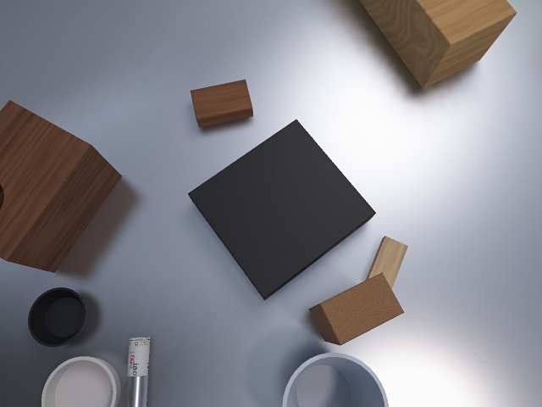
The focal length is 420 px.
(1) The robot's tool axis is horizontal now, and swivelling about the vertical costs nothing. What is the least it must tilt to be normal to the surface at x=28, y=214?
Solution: 90 degrees
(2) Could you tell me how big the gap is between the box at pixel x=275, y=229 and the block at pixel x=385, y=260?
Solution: 22 millimetres
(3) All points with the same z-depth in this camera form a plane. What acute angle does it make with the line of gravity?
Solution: 74 degrees
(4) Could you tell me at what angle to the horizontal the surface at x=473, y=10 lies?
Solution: 0 degrees
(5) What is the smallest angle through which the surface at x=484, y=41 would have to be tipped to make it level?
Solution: 90 degrees
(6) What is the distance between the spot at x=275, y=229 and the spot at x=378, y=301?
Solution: 122 millimetres
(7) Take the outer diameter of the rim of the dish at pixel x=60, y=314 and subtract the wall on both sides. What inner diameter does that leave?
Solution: 48 millimetres
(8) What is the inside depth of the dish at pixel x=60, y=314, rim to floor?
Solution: 15 millimetres
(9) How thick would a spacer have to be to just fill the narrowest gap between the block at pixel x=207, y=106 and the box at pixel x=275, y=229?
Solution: 41 millimetres
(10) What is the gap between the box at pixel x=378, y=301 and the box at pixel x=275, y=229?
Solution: 31 millimetres
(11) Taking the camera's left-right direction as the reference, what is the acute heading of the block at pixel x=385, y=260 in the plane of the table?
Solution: 65 degrees
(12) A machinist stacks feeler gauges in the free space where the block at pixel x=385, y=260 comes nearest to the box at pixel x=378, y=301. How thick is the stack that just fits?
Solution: 7 millimetres
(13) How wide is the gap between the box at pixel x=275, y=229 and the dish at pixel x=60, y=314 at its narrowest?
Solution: 134 millimetres
